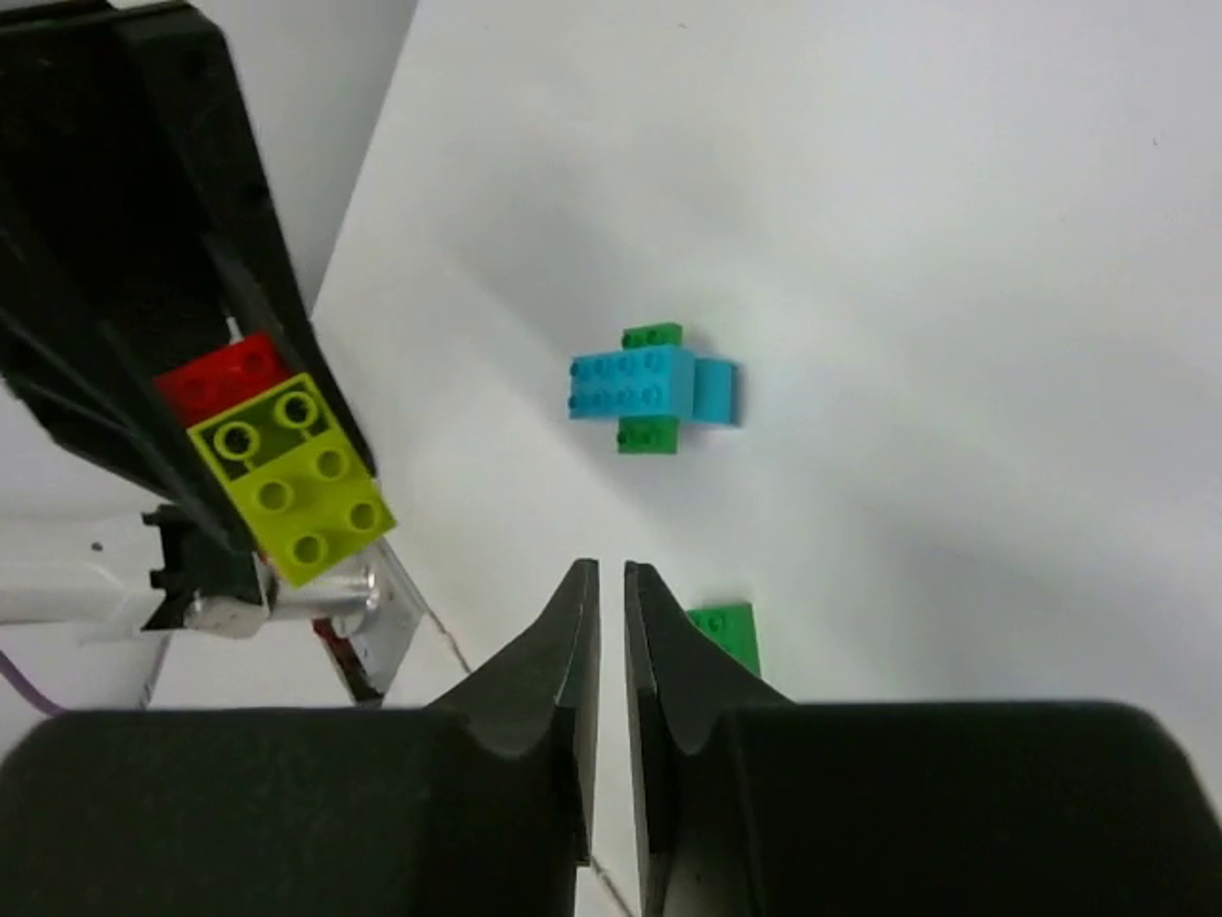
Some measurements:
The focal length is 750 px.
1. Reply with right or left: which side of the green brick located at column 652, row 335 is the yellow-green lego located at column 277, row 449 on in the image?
left
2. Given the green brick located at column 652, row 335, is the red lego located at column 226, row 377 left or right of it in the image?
left
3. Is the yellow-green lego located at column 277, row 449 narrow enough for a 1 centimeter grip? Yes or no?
no
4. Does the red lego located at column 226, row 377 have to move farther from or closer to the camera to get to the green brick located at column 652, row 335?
farther
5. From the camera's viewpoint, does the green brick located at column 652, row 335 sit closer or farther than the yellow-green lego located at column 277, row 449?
farther
